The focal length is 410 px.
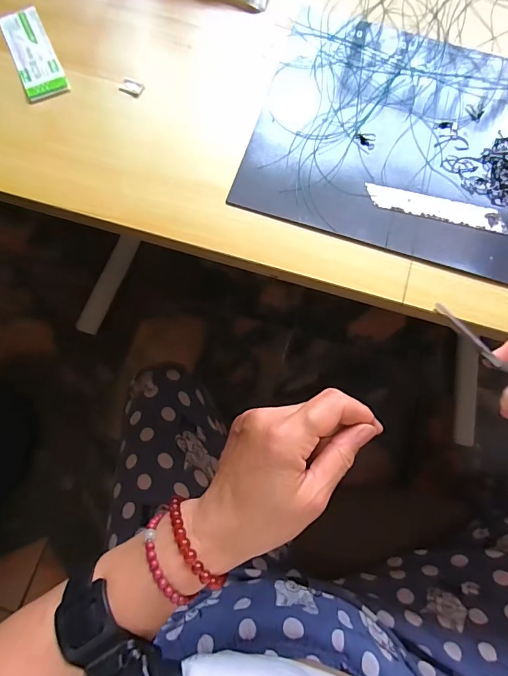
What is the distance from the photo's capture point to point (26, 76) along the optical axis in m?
0.315

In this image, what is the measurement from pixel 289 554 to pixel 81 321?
0.820 m

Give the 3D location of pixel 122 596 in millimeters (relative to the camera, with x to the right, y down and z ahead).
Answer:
(-81, 160, 260)

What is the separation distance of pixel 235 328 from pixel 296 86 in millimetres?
790

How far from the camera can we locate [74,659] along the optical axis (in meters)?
0.256

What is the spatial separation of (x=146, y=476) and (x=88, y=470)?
653 millimetres

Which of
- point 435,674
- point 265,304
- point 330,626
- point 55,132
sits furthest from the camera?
point 265,304

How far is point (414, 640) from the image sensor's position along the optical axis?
44.1 centimetres

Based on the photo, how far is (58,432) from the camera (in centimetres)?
107.2

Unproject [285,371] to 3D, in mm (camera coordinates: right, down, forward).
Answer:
(81, 84, 1046)

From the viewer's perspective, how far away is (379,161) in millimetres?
299

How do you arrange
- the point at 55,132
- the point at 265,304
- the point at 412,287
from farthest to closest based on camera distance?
the point at 265,304, the point at 55,132, the point at 412,287

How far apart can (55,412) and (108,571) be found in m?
0.913

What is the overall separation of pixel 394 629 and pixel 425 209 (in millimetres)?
439

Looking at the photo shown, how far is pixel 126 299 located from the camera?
1.114 m

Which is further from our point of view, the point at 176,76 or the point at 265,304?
the point at 265,304

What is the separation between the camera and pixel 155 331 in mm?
1106

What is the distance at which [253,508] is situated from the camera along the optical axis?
0.827 ft

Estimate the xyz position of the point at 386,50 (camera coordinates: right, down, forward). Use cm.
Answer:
(10.8, -23.5, 32.7)

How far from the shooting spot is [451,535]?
0.551 metres

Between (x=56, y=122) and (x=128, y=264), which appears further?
(x=128, y=264)

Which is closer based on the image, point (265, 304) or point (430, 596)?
point (430, 596)

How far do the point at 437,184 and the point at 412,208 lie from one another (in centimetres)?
3.1
